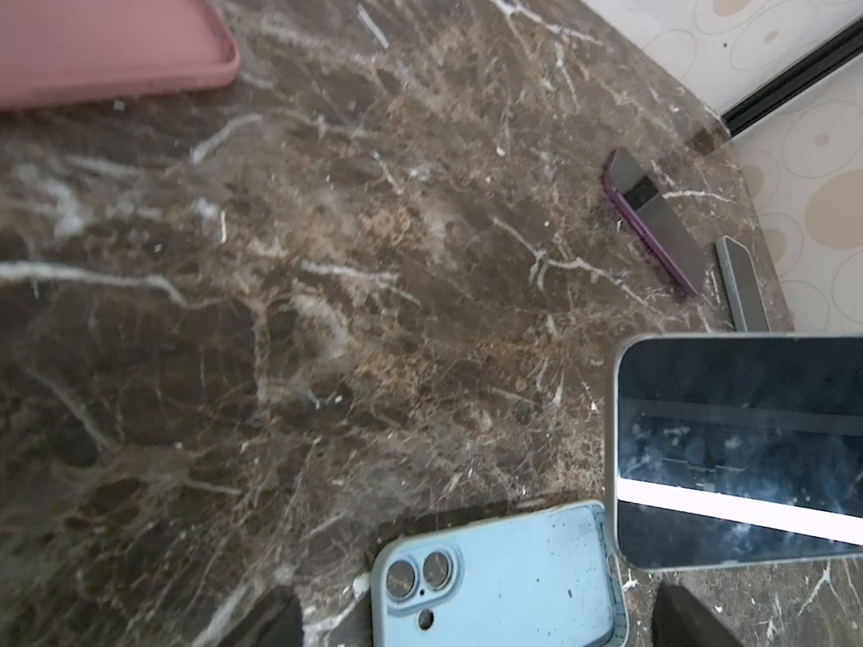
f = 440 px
Question: Where should a highlight box go to cover the purple phone, right or left?
Answer: Right

Question: To close the sideways distance to the purple phone, should the arm shift right or left as seen by the wrist camera?
Answer: Right

